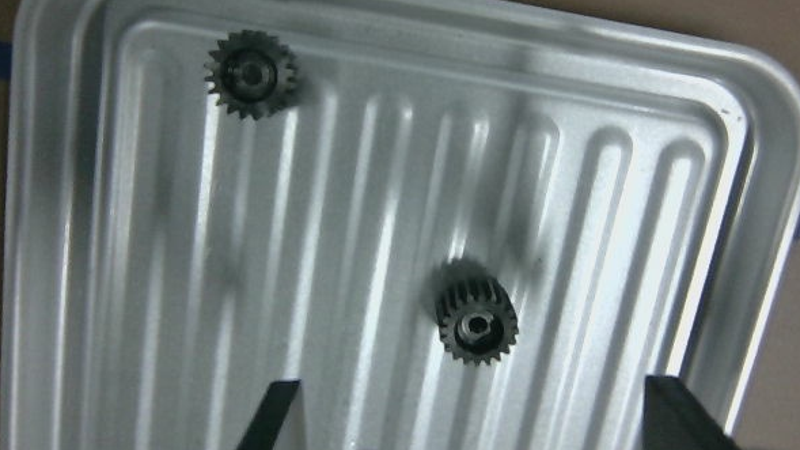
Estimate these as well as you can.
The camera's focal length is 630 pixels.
**Give the two-axis move, ignoring depth, that centers the gripper on the ribbed silver tray seen at x=421, y=0. I need it in metres.**
Left: 0.012 metres, up: 0.100 metres

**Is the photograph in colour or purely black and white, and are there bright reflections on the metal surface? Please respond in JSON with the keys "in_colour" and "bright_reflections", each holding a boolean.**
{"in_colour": true, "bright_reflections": true}

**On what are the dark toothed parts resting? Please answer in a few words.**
On a ribbed metal tray

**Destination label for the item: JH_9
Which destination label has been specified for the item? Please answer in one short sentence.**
The specified destination label is JH_9.

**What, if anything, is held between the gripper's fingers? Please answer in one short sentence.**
The gripper is not holding anything between its fingers.

